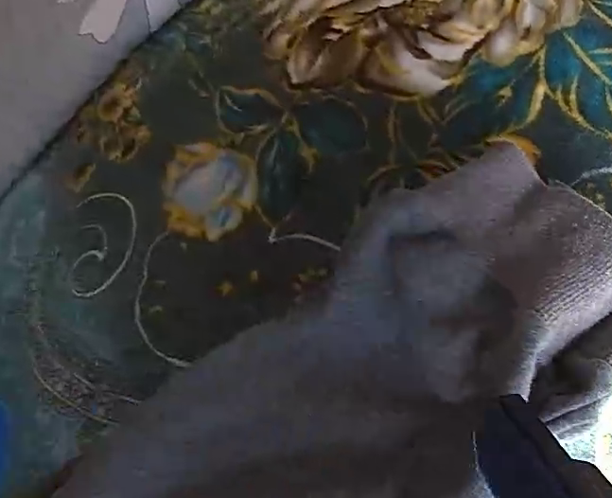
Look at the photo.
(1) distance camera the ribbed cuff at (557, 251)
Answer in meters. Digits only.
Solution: 0.21
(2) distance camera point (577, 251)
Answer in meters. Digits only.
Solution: 0.20
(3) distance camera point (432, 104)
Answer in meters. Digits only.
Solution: 0.32
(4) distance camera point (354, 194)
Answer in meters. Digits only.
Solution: 0.32
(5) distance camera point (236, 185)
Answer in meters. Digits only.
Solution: 0.37
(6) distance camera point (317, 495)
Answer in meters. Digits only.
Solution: 0.24
